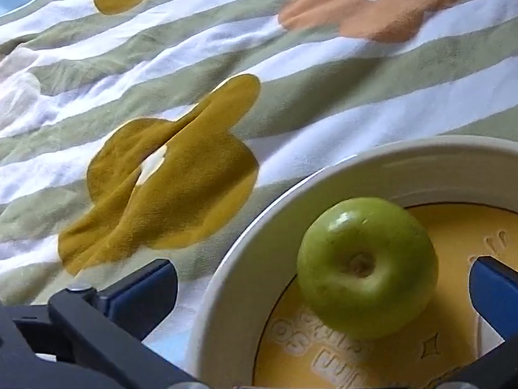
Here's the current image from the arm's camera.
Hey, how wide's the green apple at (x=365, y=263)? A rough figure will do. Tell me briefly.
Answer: I'd put it at 2 in.
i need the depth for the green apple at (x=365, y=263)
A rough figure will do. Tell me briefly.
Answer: About 6 in from the camera.
